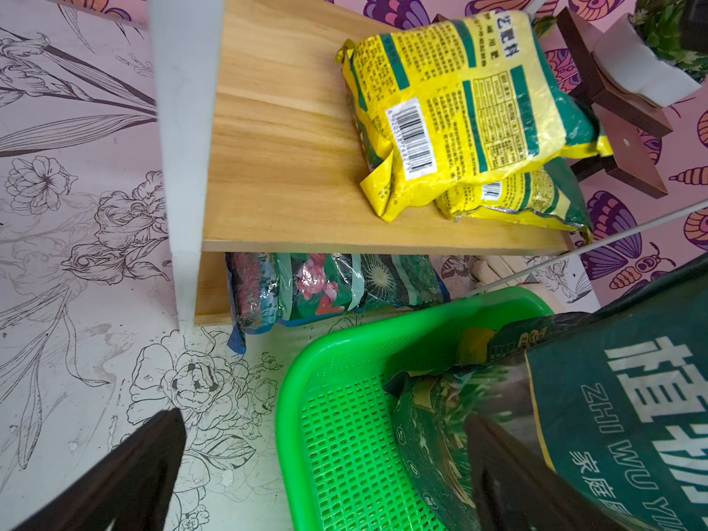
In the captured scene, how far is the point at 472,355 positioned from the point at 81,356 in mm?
404

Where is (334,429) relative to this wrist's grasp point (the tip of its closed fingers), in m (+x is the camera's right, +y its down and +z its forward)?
(-0.013, 0.113, 0.222)

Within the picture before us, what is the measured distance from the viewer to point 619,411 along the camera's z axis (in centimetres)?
17.9

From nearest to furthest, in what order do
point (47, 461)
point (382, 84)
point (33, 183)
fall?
1. point (382, 84)
2. point (47, 461)
3. point (33, 183)

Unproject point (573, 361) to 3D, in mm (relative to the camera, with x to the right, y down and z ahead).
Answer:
(131, 54, 196)

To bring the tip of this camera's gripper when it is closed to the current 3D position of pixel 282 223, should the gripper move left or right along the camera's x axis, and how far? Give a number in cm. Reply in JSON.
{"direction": "left", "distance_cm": 2.6}

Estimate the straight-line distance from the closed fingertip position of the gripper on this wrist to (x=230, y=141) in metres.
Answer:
0.13

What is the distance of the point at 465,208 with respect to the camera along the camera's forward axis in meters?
0.19

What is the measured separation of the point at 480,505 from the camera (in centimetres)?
9.0

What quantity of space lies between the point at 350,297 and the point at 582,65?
15.24 inches

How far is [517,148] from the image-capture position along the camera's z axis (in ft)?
0.55

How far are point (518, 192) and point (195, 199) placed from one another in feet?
0.63

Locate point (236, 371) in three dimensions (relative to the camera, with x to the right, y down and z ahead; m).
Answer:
(-0.123, 0.102, 0.297)

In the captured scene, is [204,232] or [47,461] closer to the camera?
[204,232]

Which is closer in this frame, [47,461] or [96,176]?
[47,461]

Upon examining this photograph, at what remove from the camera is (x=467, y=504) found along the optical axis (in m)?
0.27

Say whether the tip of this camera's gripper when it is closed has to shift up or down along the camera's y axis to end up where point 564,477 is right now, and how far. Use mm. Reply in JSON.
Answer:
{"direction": "down", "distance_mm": 73}

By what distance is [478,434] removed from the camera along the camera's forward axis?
94 mm

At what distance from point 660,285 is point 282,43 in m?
0.25

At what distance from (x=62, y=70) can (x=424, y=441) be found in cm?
55.1

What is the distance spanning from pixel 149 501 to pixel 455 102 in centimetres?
19.5

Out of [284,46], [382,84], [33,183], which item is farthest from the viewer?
[33,183]

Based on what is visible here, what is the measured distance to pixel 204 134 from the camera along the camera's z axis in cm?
7.4

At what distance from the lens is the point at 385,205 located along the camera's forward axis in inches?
6.65

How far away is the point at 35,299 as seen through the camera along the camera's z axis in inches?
9.41

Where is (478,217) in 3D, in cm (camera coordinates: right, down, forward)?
(8.2, -3.0, 20.9)
